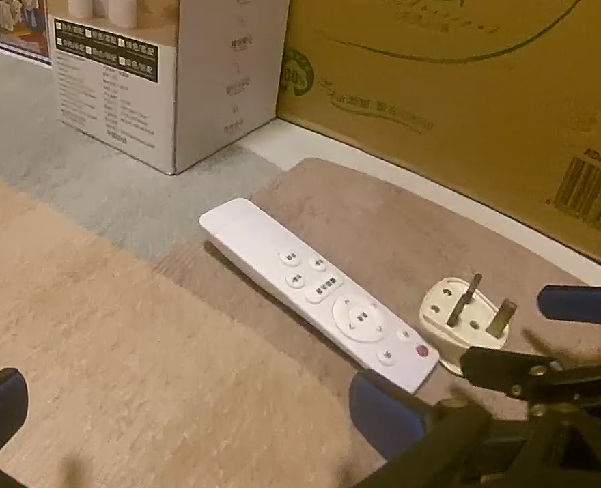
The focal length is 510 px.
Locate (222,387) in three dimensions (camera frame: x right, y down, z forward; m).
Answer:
(-0.034, 0.064, 0.221)

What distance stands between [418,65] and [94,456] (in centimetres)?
32.4

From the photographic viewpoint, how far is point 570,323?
299mm

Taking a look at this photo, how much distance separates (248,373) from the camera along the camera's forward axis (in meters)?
0.229

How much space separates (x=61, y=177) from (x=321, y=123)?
0.701 ft

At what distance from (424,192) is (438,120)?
0.181ft

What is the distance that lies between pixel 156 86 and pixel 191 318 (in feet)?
0.502

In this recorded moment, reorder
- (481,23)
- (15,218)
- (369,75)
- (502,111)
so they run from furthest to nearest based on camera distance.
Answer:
1. (369,75)
2. (502,111)
3. (481,23)
4. (15,218)

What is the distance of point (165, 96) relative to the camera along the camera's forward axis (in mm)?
304

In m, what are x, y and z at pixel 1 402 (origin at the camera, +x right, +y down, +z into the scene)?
(-0.072, 0.040, 0.105)

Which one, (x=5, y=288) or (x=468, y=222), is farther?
(x=468, y=222)

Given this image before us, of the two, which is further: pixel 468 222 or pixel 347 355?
pixel 468 222

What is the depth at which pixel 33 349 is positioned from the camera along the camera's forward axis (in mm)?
210

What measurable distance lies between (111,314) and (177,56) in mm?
158

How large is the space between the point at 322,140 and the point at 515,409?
0.860ft

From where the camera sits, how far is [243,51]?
344mm

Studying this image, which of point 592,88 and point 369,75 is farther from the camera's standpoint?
point 369,75

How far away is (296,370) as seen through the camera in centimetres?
23.6

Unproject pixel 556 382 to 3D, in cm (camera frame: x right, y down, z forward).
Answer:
(9.9, 5.0, 17.1)

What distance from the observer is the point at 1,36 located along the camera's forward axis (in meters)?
0.475

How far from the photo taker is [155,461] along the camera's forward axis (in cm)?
18.5

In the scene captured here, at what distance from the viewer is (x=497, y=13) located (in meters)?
0.304

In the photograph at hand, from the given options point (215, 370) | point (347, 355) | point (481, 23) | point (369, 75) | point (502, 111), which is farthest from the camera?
point (369, 75)
